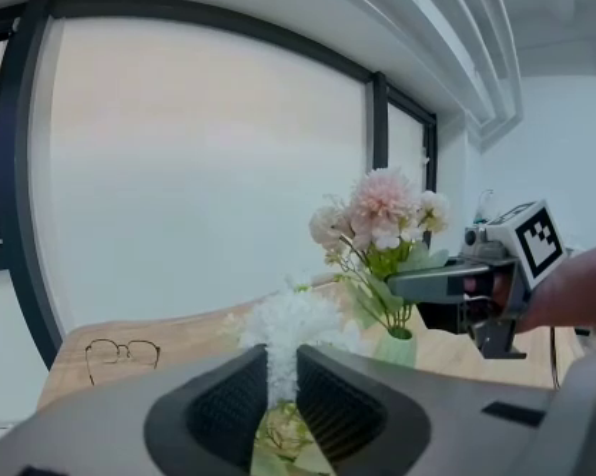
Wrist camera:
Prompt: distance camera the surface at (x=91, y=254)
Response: 0.558 m

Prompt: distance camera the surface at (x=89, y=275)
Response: 0.558 m

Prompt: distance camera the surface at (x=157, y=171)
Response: 0.649 m

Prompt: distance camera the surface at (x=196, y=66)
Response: 0.636 m

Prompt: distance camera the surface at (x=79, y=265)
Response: 0.533 m

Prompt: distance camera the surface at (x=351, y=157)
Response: 1.188 m

